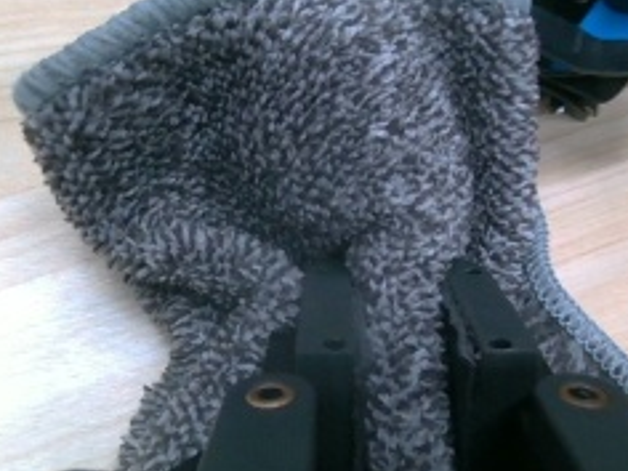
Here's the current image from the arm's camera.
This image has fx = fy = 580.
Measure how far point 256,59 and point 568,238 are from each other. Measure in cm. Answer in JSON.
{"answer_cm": 9.7}
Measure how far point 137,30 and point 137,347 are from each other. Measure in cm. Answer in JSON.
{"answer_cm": 6.0}
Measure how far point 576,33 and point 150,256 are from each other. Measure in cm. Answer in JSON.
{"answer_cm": 10.1}
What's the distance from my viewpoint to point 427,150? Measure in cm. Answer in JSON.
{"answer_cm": 8.9}
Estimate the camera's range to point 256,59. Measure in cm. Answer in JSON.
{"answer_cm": 8.5}
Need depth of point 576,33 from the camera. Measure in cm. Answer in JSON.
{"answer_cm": 12.5}
